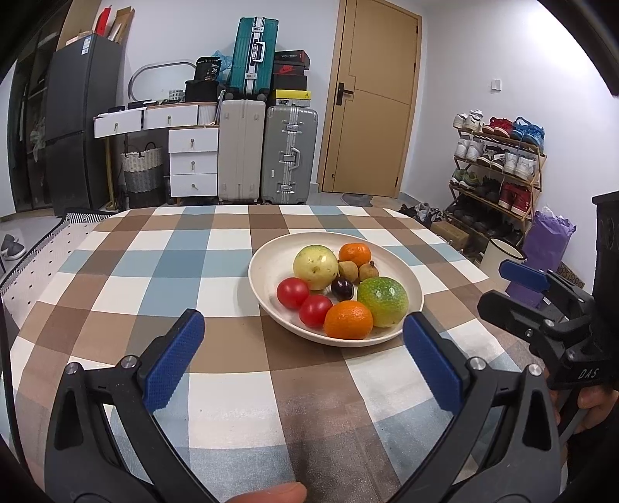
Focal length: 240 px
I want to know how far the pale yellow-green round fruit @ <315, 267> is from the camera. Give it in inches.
9.3
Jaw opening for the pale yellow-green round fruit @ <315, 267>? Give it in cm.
4.6
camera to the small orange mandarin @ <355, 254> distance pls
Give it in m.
0.289
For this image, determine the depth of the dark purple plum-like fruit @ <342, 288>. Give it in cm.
24.2
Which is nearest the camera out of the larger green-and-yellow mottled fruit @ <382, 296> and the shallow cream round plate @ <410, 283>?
larger green-and-yellow mottled fruit
